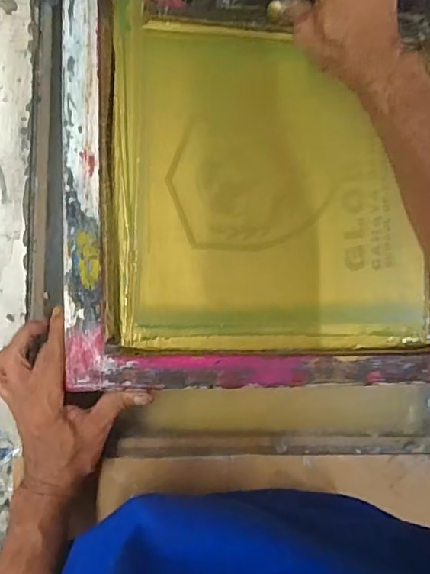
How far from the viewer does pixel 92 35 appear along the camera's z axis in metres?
0.433

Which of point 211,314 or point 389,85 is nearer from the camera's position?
point 389,85

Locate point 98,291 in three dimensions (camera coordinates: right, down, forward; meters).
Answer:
(-0.098, 0.003, 0.426)

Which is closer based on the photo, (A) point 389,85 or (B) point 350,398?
(A) point 389,85

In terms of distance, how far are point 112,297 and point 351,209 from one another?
24.6cm

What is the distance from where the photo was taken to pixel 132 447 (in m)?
0.495

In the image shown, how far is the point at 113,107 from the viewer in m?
0.470

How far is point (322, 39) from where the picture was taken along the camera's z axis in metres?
0.403

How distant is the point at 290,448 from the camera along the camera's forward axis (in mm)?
529

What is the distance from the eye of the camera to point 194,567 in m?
0.308

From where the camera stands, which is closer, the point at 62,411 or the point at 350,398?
the point at 62,411

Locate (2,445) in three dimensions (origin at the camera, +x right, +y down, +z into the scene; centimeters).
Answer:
(-19.7, 14.5, 47.6)

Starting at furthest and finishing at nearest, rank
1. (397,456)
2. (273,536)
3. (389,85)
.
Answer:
1. (397,456)
2. (389,85)
3. (273,536)

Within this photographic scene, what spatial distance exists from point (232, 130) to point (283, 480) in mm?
344

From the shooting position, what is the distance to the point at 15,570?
39.6 centimetres

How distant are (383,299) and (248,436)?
188 millimetres

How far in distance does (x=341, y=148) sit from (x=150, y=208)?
0.199m

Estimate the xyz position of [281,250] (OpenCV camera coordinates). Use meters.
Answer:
(0.063, -0.036, 0.495)

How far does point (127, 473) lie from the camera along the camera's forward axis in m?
0.494

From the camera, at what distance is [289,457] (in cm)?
52.6

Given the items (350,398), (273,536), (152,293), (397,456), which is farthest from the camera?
(350,398)

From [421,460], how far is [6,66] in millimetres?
563

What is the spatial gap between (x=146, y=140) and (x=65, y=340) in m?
0.199
